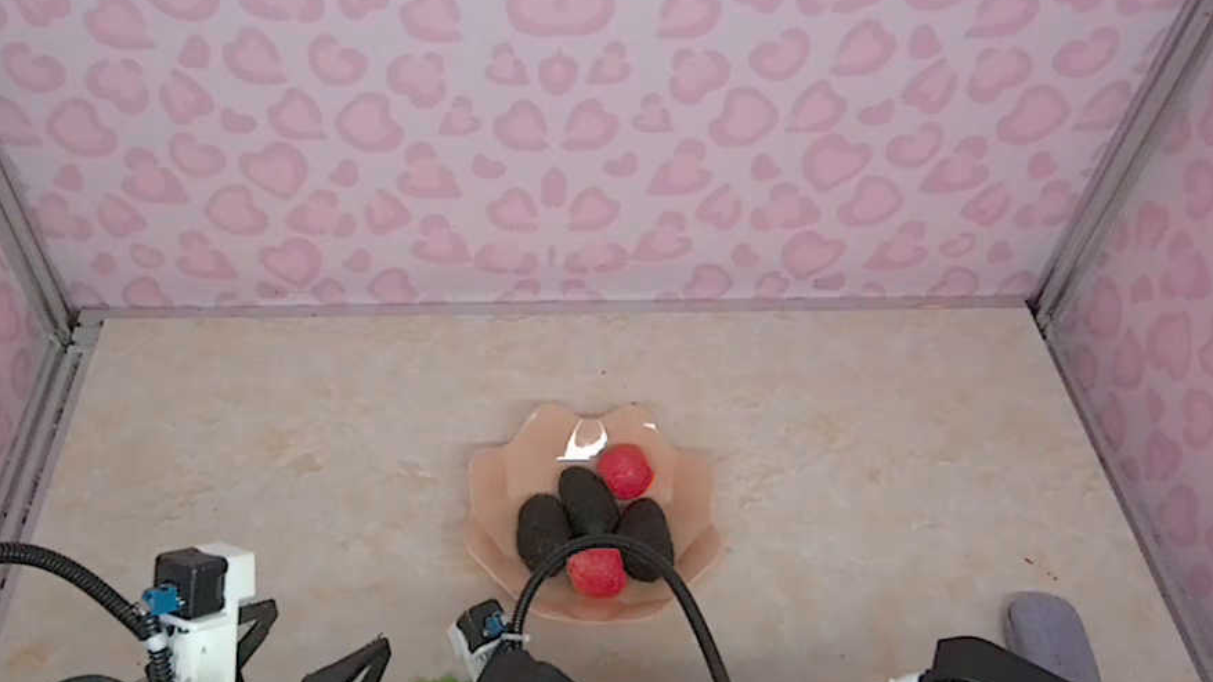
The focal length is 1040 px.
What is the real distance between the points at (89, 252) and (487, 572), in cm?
62.7
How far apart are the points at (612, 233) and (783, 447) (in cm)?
30.9
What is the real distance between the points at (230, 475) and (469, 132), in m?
0.44
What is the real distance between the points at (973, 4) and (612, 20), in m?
0.34
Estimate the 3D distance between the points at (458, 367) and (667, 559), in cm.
34.3
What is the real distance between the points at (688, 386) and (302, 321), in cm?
46.2
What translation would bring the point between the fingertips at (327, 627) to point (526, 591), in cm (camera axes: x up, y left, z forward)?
0.1, -13.1, 12.0
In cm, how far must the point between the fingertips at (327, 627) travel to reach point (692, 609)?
24.1
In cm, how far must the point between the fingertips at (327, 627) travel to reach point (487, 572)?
29.8
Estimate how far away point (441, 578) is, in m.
1.00
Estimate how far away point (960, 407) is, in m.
1.14
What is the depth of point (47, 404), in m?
1.19
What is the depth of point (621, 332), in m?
1.21
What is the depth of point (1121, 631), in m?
0.97
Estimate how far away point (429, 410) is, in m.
1.15
